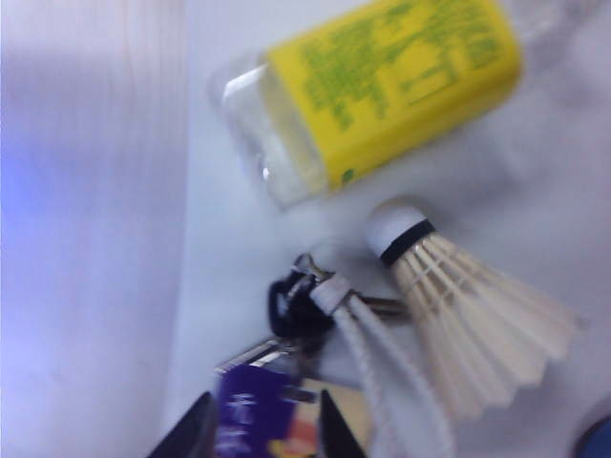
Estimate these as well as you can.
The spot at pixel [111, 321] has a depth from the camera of 237 millimeters.
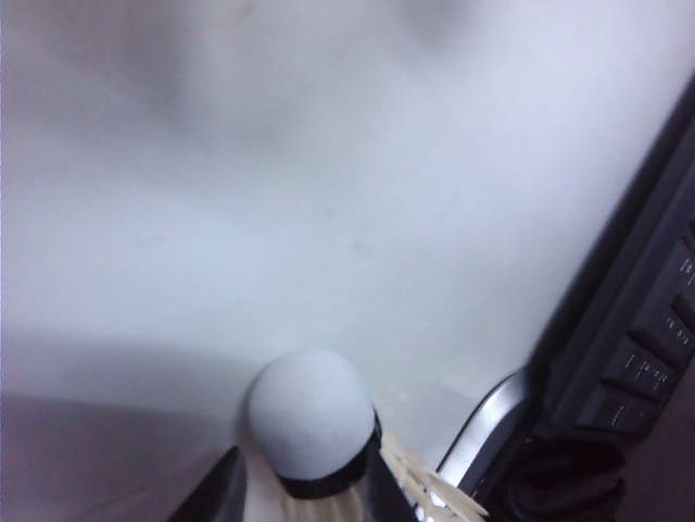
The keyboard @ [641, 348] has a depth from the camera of 181 millimeters.
